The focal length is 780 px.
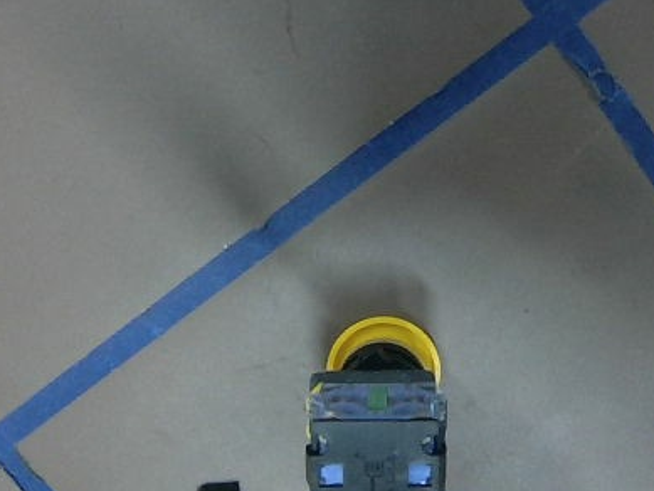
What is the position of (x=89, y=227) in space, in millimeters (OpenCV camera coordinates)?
(-79, -6, 272)

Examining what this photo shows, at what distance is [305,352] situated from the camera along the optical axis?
0.274m

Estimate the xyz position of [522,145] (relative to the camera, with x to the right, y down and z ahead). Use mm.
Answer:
(65, -33, 252)

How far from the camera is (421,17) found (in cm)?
24.8

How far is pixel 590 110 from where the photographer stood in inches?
9.77

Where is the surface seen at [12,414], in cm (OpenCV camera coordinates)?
(-10.9, 5.9, 28.9)

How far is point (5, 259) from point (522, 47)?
18.7 cm

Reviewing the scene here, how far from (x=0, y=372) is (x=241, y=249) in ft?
0.311

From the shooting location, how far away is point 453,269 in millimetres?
263

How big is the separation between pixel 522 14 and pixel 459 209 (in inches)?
2.64

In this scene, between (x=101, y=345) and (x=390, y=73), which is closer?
(x=390, y=73)

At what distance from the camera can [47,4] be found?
0.849ft

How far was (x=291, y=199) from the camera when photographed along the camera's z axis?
264 millimetres

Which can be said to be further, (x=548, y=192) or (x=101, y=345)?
(x=101, y=345)

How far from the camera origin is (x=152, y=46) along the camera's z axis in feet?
0.847

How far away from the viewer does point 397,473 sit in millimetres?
201

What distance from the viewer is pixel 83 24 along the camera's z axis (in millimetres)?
259

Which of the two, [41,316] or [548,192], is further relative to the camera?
[41,316]

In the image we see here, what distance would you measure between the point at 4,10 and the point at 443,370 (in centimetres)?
18.7

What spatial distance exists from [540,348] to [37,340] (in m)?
0.173

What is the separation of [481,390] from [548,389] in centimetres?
2.4
